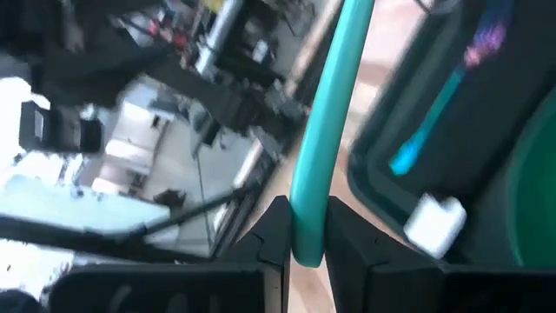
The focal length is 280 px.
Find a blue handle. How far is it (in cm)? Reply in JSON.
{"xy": [311, 181], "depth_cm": 8.8}
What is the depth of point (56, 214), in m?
3.274
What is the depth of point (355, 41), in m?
0.094
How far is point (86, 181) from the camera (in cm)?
351.2
